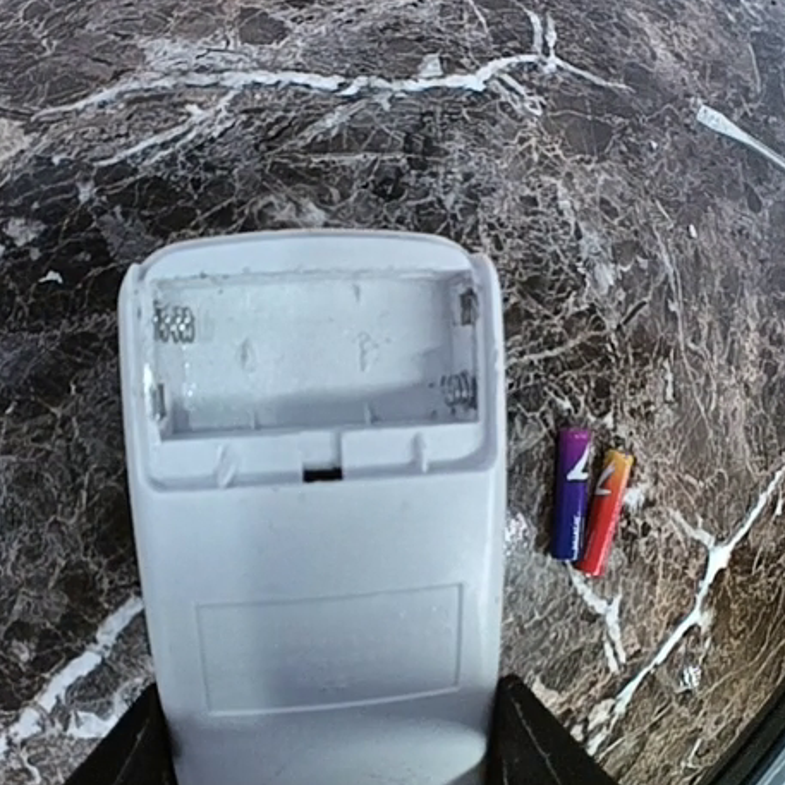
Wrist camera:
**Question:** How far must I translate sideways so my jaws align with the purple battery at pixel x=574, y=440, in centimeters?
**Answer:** Right by 7.7 cm

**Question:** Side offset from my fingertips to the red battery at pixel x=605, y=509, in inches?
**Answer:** Right by 3.6 in

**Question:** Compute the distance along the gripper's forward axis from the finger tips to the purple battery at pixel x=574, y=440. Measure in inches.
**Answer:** Approximately 3.6 in

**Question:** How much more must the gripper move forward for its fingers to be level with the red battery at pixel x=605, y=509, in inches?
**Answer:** Approximately 3.3 in

